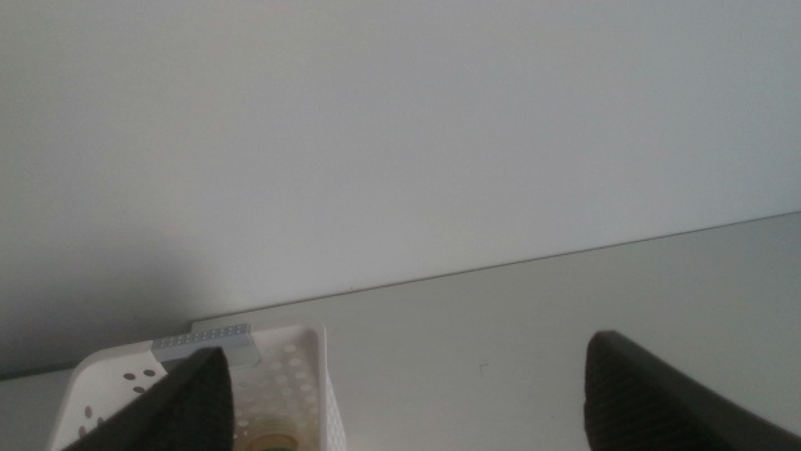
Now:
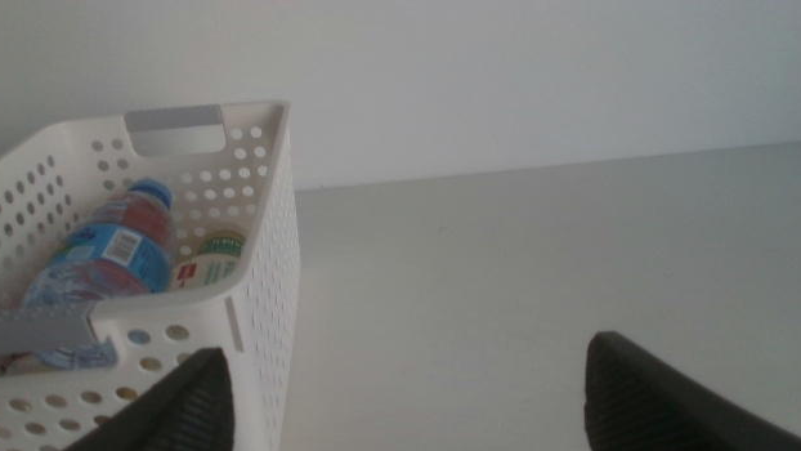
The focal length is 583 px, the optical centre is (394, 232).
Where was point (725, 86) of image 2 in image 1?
[783, 165]
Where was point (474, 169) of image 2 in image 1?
[508, 262]
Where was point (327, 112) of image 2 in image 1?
[351, 234]
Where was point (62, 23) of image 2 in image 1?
[57, 193]
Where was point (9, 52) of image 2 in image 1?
[7, 223]
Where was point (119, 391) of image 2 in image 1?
out of view
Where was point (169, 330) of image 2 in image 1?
out of view
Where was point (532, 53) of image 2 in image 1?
[570, 160]
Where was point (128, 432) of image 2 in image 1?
on the gripper
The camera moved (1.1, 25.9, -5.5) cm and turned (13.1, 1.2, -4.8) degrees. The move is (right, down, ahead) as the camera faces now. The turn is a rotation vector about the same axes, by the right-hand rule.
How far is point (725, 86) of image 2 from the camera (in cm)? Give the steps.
Match in image 1: (783, 165)
Lens distortion: small
Without the rotation = (783, 165) rotated by (-13.1, -1.2, 4.8) degrees = (767, 331)
Shift in y = 331 - 86 = 245 px
Pixels from centre = 331 - 232 = 99 px
Depth = (focal length * move down - pixels from centre * move ahead) / shift = (583 * 25.9 - 99 * (-5.5)) / 245 = (15099.7 - (-544.5)) / 245 = 15644.2 / 245 = 63.9 cm
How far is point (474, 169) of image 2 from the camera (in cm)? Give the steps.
Match in image 1: (508, 262)
Lens distortion: small
Without the rotation = (508, 262) rotated by (-13.1, -1.2, 4.8) degrees = (491, 409)
Shift in y = 409 - 169 = 240 px
Pixels from centre = 409 - 232 = 177 px
Depth = (focal length * move down - pixels from centre * move ahead) / shift = (583 * 25.9 - 177 * (-5.5)) / 240 = (15099.7 - (-973.5)) / 240 = 16073.2 / 240 = 67.0 cm
